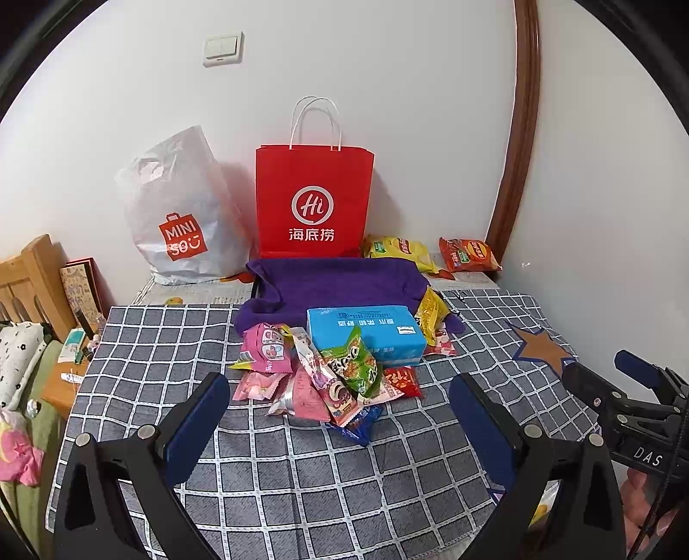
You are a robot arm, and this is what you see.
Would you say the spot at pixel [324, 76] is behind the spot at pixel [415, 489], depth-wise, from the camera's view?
yes

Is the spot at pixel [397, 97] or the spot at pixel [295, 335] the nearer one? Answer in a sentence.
It looks like the spot at pixel [295, 335] is nearer.

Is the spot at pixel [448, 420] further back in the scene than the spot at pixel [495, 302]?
no

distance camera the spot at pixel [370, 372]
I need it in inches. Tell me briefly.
Around 11.3 in.

